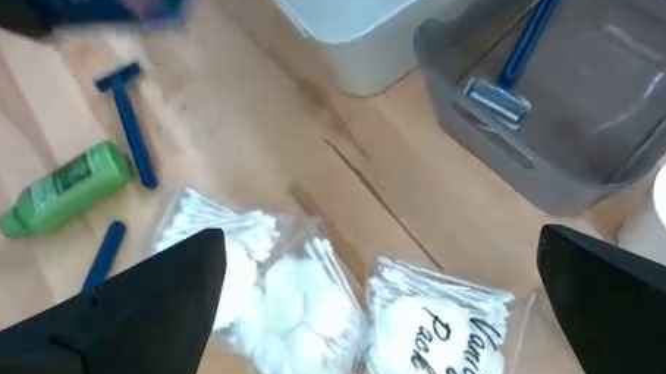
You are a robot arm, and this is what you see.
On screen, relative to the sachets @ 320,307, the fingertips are higher.
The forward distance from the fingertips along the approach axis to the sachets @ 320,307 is 137 mm.
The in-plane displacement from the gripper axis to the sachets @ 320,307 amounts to 27 mm left and 115 mm down.
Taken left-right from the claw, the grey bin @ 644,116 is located 180 mm right.
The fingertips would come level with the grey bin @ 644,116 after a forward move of 203 mm.
